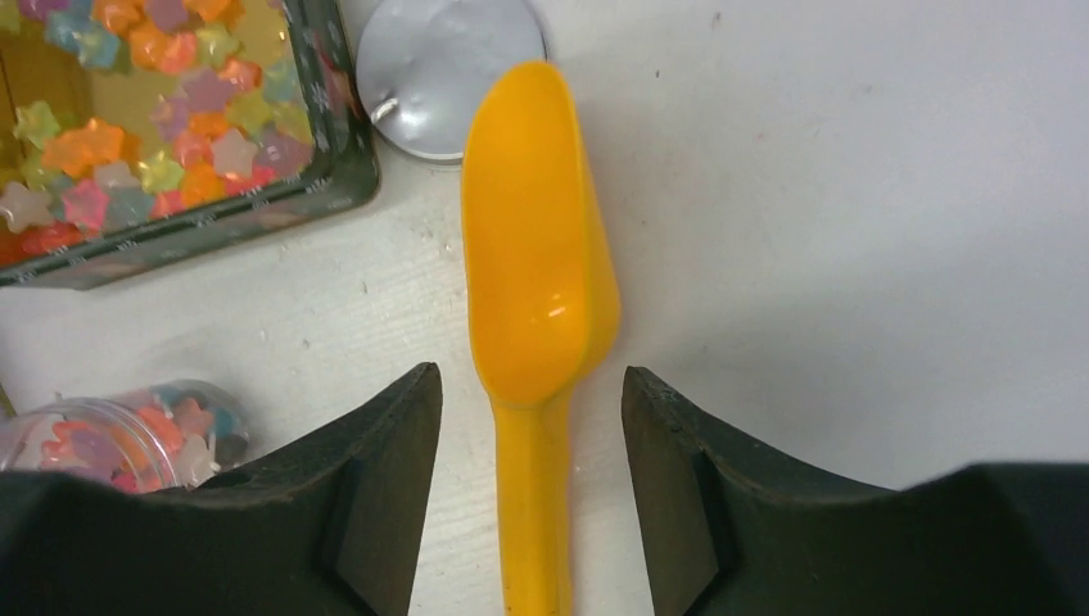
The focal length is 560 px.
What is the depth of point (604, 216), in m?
0.237
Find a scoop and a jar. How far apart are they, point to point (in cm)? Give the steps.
Scoop: pixel (538, 263), depth ≈ 20.2 cm
Jar: pixel (149, 439), depth ≈ 21.3 cm
Gap in the image plane ≈ 16.4 cm
Depth gap = 21.3 − 20.2 = 1.1 cm
Straight-line distance = √(gap in the image plane² + depth gap²) = √(16.4² + 1.1²) = 16.4 cm
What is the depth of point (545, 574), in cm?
21.0
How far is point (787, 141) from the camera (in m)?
0.227
